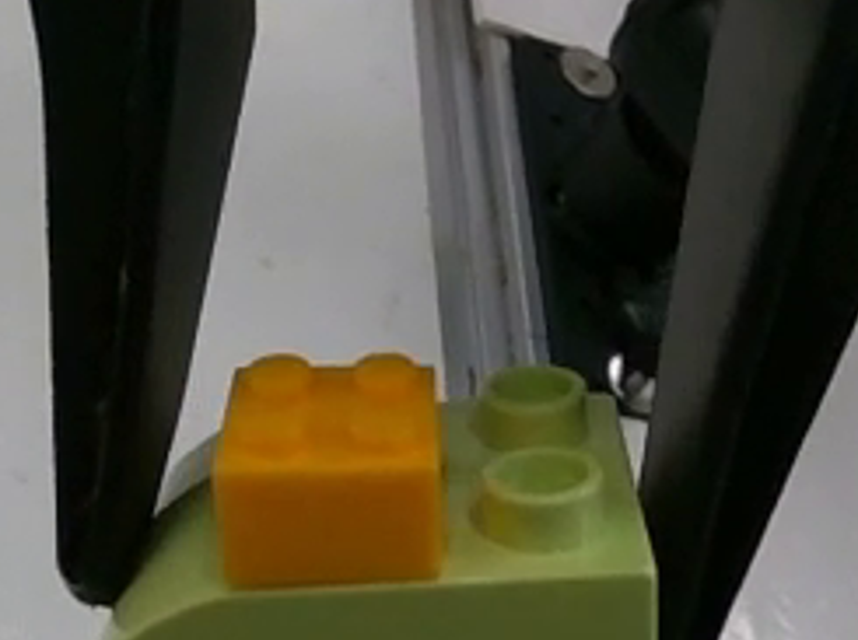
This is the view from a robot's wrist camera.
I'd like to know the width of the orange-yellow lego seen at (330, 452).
0.016 m
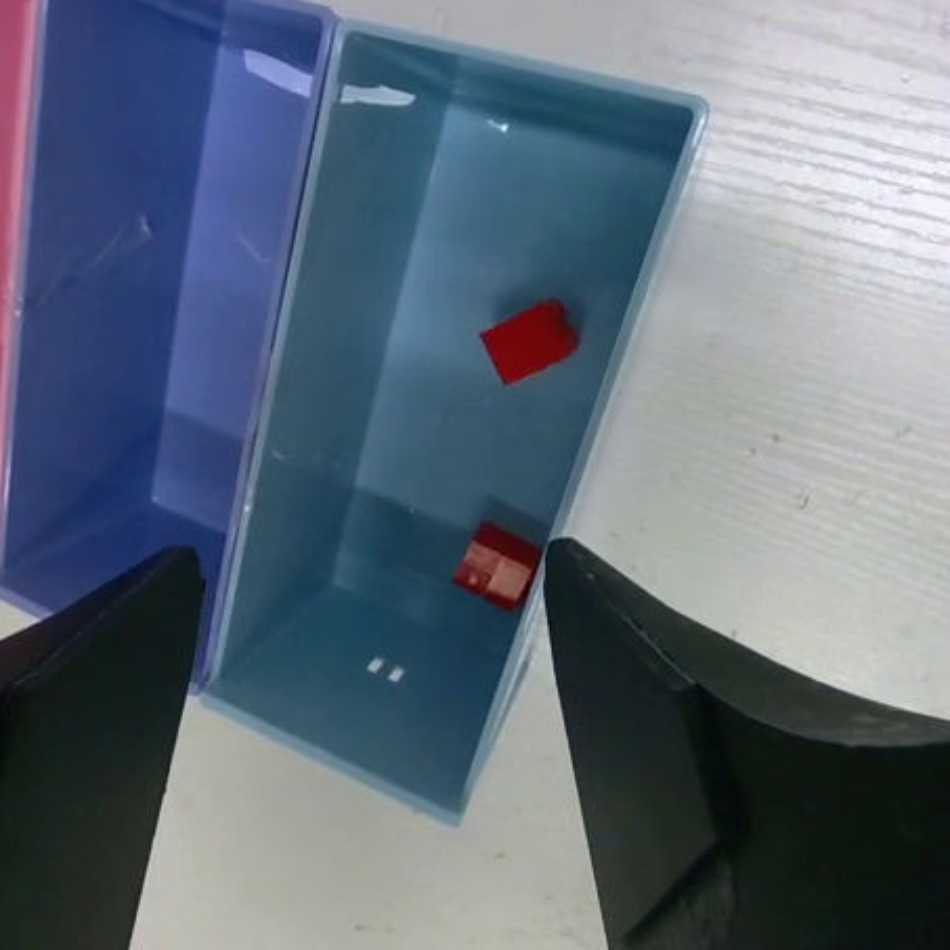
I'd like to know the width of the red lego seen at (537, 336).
0.015 m
